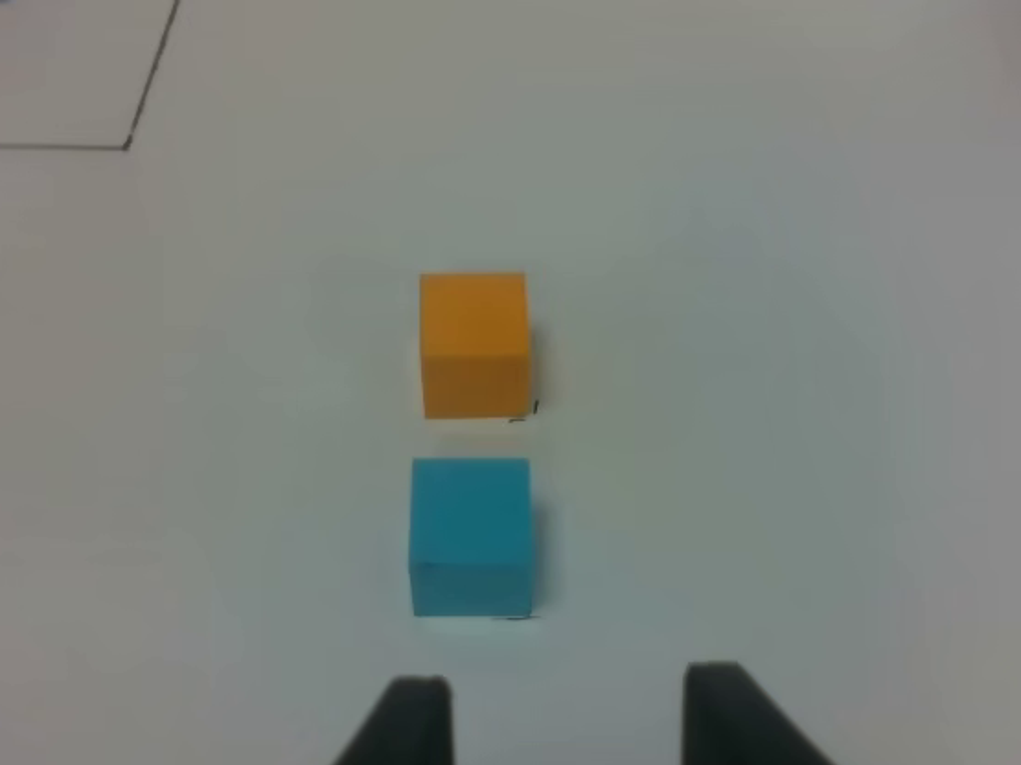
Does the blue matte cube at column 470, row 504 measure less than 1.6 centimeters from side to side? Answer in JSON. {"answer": false}
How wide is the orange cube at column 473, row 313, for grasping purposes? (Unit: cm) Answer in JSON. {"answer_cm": 4.1}
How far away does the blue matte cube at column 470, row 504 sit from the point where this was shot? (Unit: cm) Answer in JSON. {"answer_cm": 37.2}
